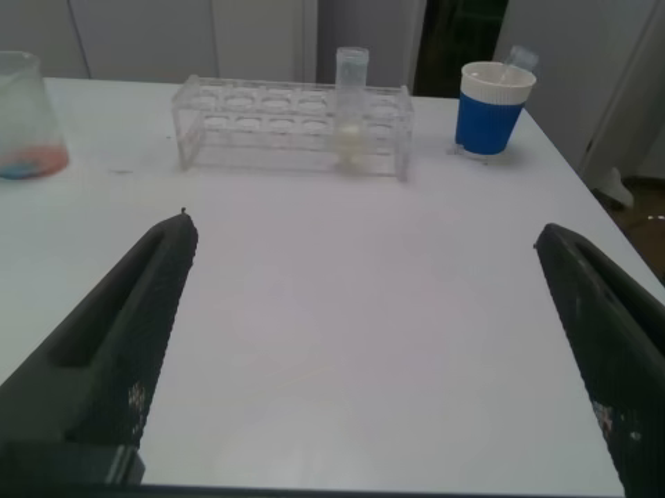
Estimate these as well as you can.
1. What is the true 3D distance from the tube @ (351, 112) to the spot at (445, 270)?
19.7 centimeters
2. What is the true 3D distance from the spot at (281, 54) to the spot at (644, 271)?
98.3 centimeters
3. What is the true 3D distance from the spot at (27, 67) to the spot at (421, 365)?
42.4 centimeters
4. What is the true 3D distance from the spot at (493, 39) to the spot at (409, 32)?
135.3 centimeters
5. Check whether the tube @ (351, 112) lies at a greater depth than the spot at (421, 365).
yes
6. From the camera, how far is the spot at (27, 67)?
40.0 centimeters
